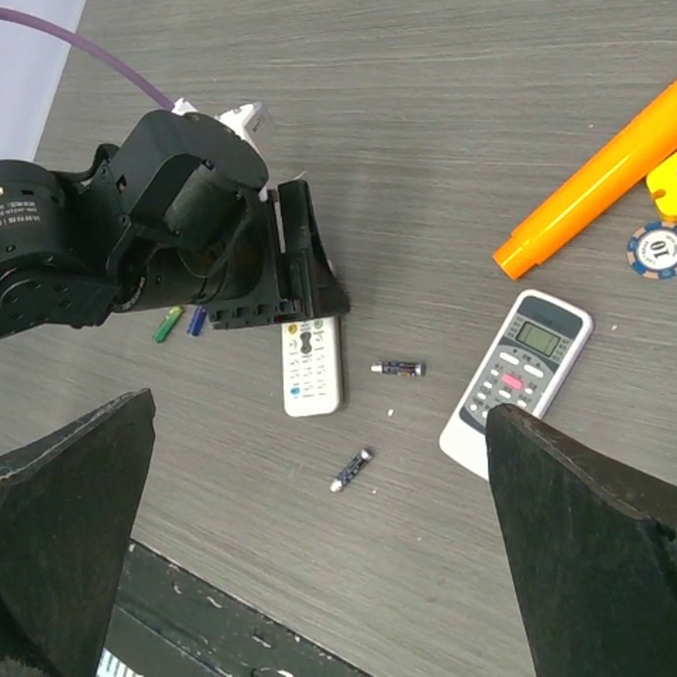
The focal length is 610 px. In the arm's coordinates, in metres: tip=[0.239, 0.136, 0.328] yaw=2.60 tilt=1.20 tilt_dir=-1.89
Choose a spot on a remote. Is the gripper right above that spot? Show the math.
Remote: pixel (543, 332)
Where the gripper would land: (553, 470)
Offset right in the picture ≈ 0.004 m
Offset up in the picture ≈ 0.092 m
Picture right, in the arm's axes = (cos(yaw), sin(yaw)) = (cos(2.60), sin(2.60)) = (-0.857, 0.516)
Picture up, in the arm's axes = (-sin(yaw), cos(yaw)) = (-0.516, -0.857)
Move = offset right × picture right + offset up × picture up = 0.004 × (-0.857, 0.516) + 0.092 × (-0.516, -0.857) = (-0.051, -0.077) m
Target = tip + move = (0.239, 0.136) + (-0.051, -0.077) = (0.188, 0.059) m
Length of the move = √((-0.051)² + (-0.077)²) = 0.092 m
Lined up (within 0.02 m)? 0.092 ≥ 0.02, so no
